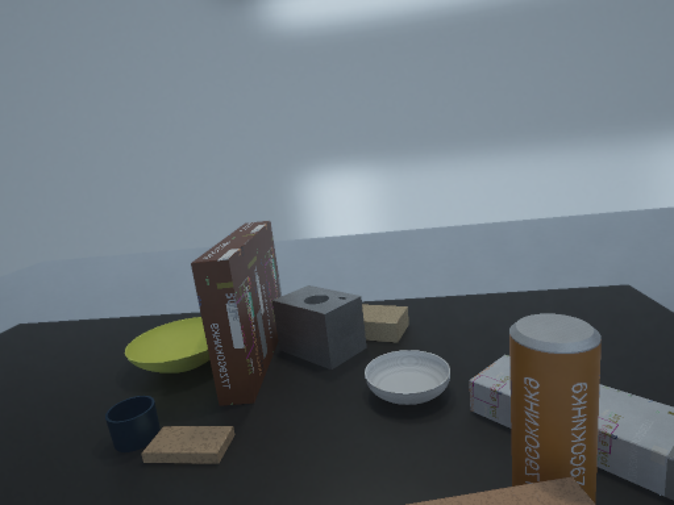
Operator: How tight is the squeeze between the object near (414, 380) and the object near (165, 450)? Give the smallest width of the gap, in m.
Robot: 0.139
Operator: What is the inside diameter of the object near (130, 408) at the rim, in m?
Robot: 0.041
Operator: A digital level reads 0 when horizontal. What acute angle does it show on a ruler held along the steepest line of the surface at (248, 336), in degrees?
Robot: 89
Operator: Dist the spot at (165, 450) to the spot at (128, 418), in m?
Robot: 0.081
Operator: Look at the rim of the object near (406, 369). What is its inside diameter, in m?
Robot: 0.086
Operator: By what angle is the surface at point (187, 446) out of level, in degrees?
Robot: 2
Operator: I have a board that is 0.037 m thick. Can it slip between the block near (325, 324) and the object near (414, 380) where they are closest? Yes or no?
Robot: Yes.
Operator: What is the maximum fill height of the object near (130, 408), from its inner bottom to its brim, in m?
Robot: 0.030
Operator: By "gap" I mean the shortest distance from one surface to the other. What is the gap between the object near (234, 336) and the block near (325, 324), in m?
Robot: 0.007
